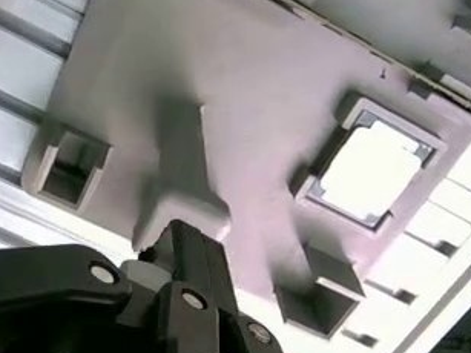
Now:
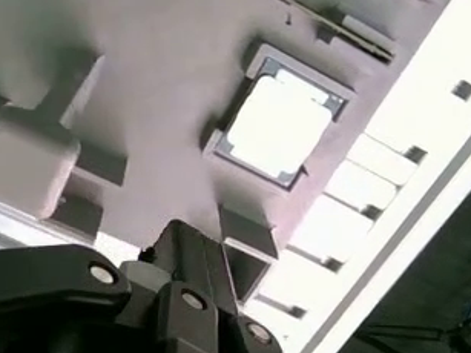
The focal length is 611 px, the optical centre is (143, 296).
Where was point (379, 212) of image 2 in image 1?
[454, 249]
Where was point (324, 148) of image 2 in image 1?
[410, 192]
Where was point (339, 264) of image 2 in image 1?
[412, 297]
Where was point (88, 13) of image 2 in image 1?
[193, 66]
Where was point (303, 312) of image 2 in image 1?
[374, 341]
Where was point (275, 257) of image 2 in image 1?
[362, 294]
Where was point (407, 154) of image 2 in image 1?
out of view
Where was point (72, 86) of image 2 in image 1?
[199, 146]
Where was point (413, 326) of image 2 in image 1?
hidden
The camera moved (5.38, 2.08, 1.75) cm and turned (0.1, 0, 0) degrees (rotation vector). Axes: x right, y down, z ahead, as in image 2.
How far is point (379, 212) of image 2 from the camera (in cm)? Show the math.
Match in image 1: (454, 249)
Lens distortion: small
Corrected for the turn = (454, 249) rotated by (-0.1, 0, 0) degrees = (454, 250)
Parallax in x = 454 - 379 = 75 px
Pixels from centre = 454 - 143 = 311 px
Depth = (focal length · move right - pixels from centre · move ahead) / parallax = (611 · 5.38 - 311 · 1.75) / 75 = (3287.18 - 544.25) / 75 = 2742.93 / 75 = 36.6 cm
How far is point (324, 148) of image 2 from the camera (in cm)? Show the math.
Match in image 1: (410, 192)
Lens distortion: small
Corrected for the turn = (410, 192) rotated by (-0.1, 0, 0) degrees = (410, 193)
Parallax in x = 410 - 324 = 86 px
Pixels from centre = 410 - 143 = 267 px
Depth = (focal length · move right - pixels from centre · move ahead) / parallax = (611 · 5.38 - 267 · 1.75) / 86 = (3287.18 - 467.25) / 86 = 2819.93 / 86 = 32.8 cm
